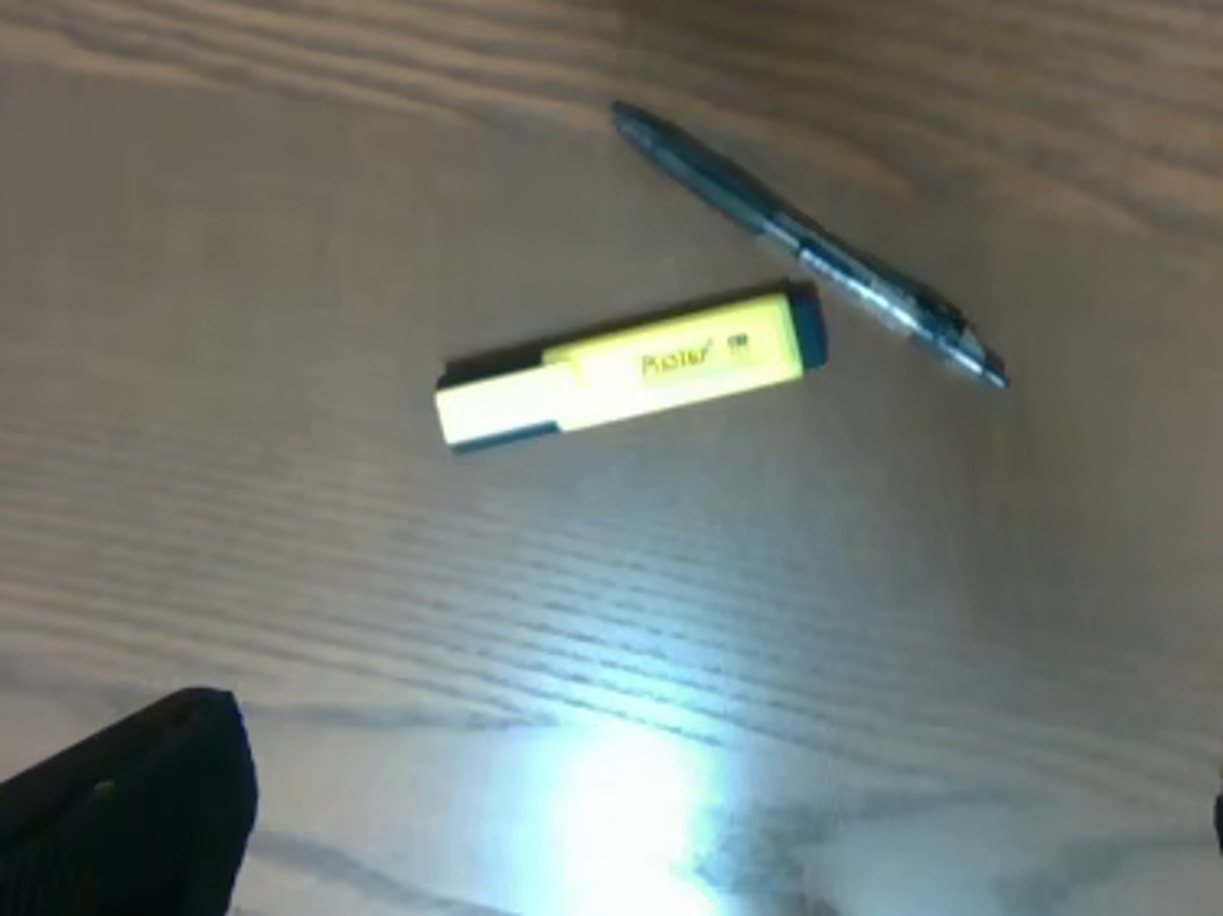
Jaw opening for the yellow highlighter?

Probably around 1.0 in.

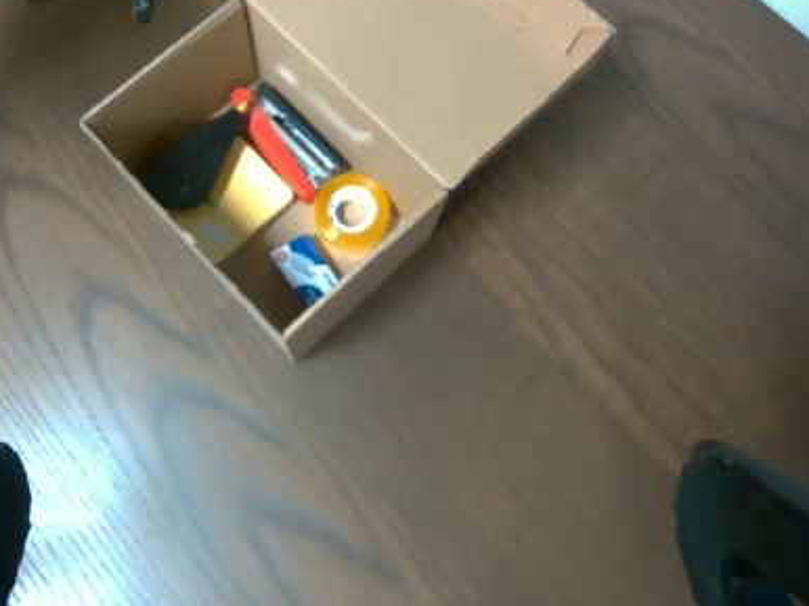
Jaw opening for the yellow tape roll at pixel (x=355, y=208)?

Probably around 2.1 in.

